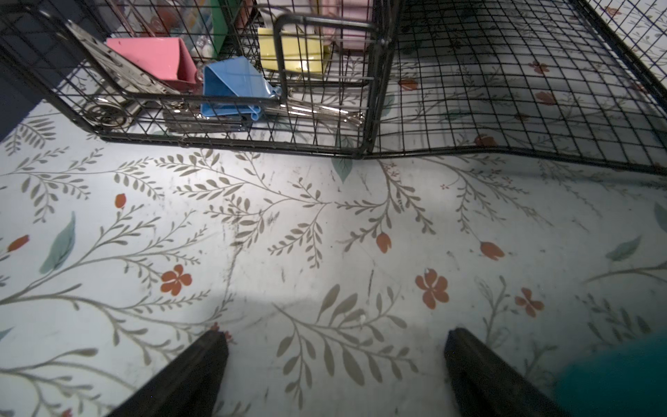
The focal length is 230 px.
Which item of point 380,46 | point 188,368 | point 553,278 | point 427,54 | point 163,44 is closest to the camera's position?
point 188,368

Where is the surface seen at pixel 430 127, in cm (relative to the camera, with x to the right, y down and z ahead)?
(6.9, -5.4, 16.6)

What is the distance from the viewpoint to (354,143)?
156mm

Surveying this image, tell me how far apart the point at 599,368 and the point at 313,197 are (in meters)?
0.150

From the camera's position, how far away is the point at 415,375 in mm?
99

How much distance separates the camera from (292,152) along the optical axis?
0.156m

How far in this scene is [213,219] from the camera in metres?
0.133

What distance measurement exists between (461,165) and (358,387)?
0.132 m

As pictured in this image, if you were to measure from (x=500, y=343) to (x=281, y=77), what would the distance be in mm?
152

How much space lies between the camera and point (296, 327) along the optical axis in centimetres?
10.8

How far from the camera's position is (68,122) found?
6.67 inches

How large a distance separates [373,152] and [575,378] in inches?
5.40

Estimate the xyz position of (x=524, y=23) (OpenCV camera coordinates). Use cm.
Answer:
(19.0, -17.3, 23.2)

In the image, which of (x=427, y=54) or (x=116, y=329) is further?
(x=427, y=54)

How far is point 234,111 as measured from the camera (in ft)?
0.430

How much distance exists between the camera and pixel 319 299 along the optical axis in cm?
11.3

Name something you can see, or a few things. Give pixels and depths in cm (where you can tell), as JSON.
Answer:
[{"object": "black wire rack", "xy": [505, 90]}, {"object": "pink clip", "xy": [155, 58], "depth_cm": 14.7}, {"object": "blue clip", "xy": [231, 86], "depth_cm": 12.6}]

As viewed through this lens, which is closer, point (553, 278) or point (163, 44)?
point (553, 278)
